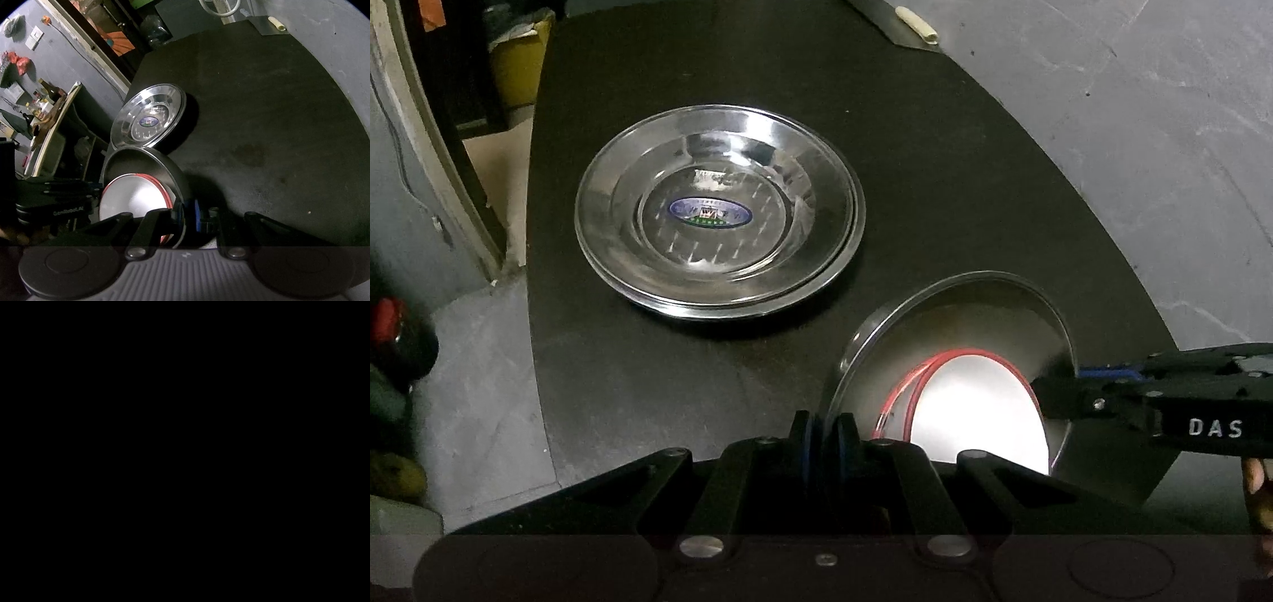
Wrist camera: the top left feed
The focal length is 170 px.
Q: Estimate how far from the lens the steel bowl at (138, 162) is.
a: 17.3 cm b: 10.0 cm c: 5.8 cm
A: a
Q: Taking the spot at pixel (257, 100) as the closer one, how much farther is the spot at pixel (58, 72)?
a: 144.6 cm b: 240.8 cm c: 52.1 cm d: 86.8 cm
A: c
Q: What's the distance to the spot at pixel (128, 29) from the camera position?
a: 186.7 cm b: 117.4 cm
A: b
Q: How far is the spot at pixel (128, 29) to the steel bowl at (138, 162)?
a: 668.0 cm b: 165.1 cm c: 332.1 cm d: 82.1 cm
A: b
